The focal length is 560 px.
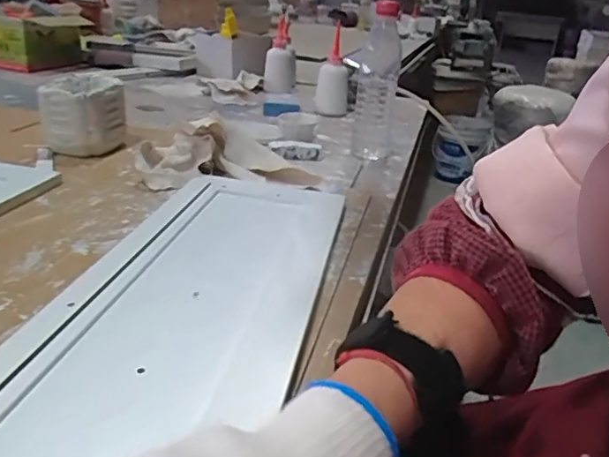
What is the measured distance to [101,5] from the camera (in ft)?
6.159

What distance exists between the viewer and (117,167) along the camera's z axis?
71.0 cm

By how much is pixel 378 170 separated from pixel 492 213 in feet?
1.653

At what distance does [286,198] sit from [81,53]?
39.97 inches

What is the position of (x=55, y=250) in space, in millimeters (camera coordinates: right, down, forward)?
(-217, 19, 487)

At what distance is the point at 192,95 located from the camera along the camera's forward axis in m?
1.169

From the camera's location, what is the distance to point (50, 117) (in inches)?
27.33

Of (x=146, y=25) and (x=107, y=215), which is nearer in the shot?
(x=107, y=215)

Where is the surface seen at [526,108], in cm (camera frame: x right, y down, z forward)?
(102.8, -55.4, 256.2)

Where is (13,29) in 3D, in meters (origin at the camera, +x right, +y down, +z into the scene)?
(-0.636, -0.435, 1.227)

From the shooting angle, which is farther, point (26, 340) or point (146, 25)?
point (146, 25)

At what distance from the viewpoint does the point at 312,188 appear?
670mm

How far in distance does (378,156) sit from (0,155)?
550 millimetres

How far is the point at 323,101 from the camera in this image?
110.5 cm

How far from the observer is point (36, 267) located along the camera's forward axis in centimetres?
45.6

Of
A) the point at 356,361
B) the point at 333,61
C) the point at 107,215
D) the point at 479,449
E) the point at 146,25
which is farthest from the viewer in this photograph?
the point at 146,25

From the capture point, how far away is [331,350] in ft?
1.295

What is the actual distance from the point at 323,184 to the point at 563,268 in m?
0.421

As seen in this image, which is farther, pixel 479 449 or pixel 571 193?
pixel 479 449

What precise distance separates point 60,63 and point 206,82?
0.397 meters

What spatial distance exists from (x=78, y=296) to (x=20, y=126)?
1.775 feet

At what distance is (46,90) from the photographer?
0.687 m

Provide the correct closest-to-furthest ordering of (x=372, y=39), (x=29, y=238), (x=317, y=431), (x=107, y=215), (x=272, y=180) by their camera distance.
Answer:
(x=317, y=431) < (x=29, y=238) < (x=107, y=215) < (x=272, y=180) < (x=372, y=39)
